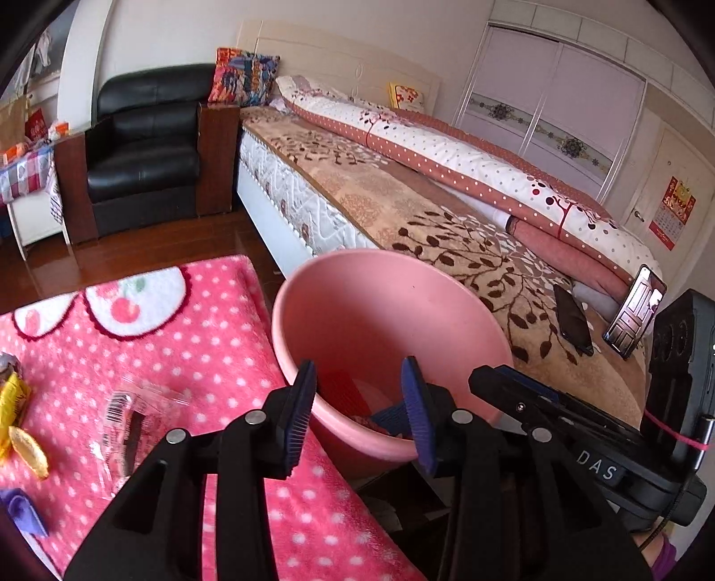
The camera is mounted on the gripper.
the camera and the point at (364, 132) more than 10 in apart? Answer in JSON.
Answer:
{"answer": true}
What's the as-the-crow-flies distance from the point at (338, 317) to the point at (264, 466), in inches? Roughly is fine. Answer in JSON.
Answer:
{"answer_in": 10}
What's nearer the camera in this picture, the point at (533, 298) or the point at (566, 455)? Answer in JSON.
Answer:
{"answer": "point at (566, 455)"}
What's the z-distance of the point at (511, 115) from the camera, in inches? Roughly is fine. Answer in JSON.
Answer:
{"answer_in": 76}
In this picture, how far from the camera is the point at (181, 394), in inches? Roughly is fine. Answer in JSON.
Answer:
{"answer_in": 6}
Is the point at (264, 466) nearer the camera than the point at (338, 317), or is it the reverse? Answer in JSON.
Answer:
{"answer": "point at (264, 466)"}
